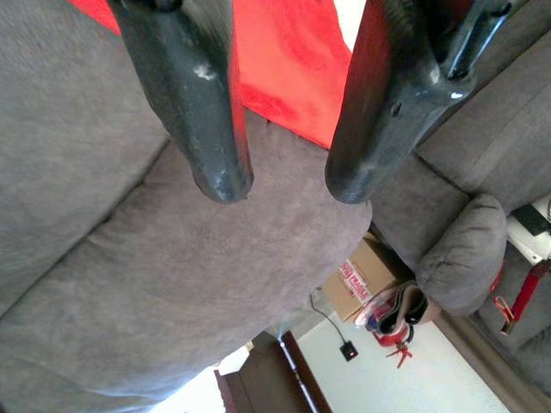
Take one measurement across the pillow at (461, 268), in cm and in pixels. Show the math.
Physical size: about 27.4 cm
Opposite edges: (435, 300), (506, 218)
Apparent size = sqrt((506 - 435)^2 + (300 - 218)^2) = 108 px
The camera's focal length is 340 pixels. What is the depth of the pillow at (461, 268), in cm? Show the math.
Distance from the camera = focal length * physical size / apparent size = 340 * 27.4 / 108 = 86.3 cm
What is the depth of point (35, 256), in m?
0.387
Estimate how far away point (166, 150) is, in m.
0.366
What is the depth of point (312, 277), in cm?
43.3
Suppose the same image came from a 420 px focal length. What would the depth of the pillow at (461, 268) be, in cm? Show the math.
Distance from the camera = focal length * physical size / apparent size = 420 * 27.4 / 108 = 106.6 cm
